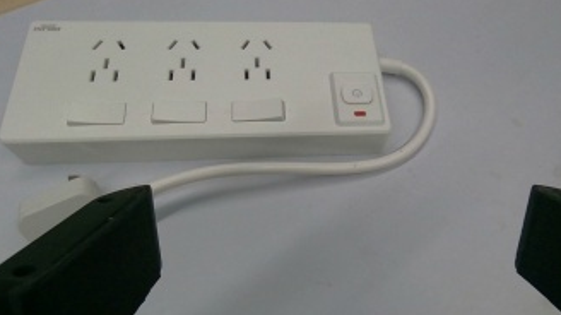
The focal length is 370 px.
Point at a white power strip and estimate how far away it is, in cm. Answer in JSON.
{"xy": [135, 91], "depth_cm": 21.1}
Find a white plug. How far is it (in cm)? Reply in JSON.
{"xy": [45, 209], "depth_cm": 16.9}
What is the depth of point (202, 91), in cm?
21.4
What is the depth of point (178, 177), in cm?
19.7
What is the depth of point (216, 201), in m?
0.213
